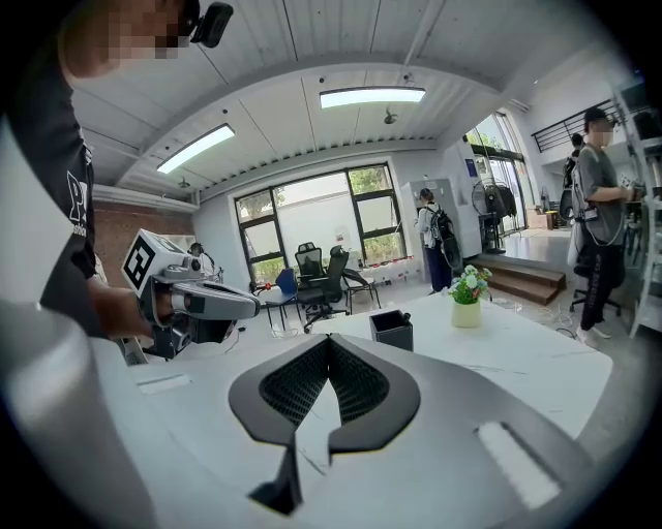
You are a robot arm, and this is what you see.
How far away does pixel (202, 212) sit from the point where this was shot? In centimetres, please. 297.1 cm, roughly.
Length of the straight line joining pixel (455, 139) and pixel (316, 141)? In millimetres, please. Around 2773 mm.
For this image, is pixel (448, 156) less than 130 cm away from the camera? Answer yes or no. no
